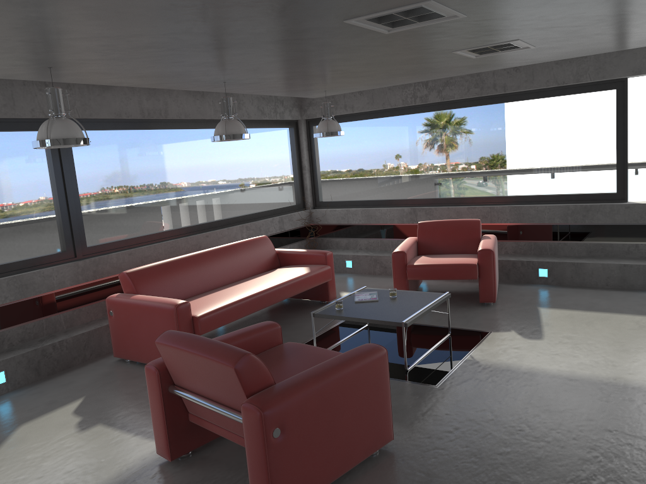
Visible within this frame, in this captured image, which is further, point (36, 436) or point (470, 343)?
point (470, 343)

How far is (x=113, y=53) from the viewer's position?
3727mm

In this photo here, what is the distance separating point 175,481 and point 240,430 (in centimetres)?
59

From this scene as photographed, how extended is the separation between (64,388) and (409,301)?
10.6 ft

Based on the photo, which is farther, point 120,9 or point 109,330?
point 109,330

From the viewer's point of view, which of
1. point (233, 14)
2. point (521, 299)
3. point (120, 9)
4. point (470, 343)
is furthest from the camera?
point (521, 299)

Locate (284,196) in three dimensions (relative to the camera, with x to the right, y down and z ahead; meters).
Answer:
(-0.62, -0.74, 9.08)

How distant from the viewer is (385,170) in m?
8.70

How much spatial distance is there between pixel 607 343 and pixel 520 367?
985mm

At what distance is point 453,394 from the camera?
4214 millimetres

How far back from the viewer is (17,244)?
18.2ft

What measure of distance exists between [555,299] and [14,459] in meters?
5.51

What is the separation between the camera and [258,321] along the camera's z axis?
6.56 m

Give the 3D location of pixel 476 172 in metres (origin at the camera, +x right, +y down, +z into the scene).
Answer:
(2.17, -0.99, 7.92)

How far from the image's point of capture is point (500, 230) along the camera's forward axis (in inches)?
302

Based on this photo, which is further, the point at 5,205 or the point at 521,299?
the point at 521,299

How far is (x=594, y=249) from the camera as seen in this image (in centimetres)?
707

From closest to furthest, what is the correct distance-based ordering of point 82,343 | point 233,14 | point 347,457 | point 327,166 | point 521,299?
point 233,14
point 347,457
point 82,343
point 521,299
point 327,166

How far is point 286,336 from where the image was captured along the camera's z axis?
5924 millimetres

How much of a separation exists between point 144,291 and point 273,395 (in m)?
3.14

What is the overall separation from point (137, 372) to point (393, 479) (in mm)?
2967

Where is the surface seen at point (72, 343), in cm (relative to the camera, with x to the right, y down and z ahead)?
(-248, 100, 553)

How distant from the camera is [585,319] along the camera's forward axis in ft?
18.5
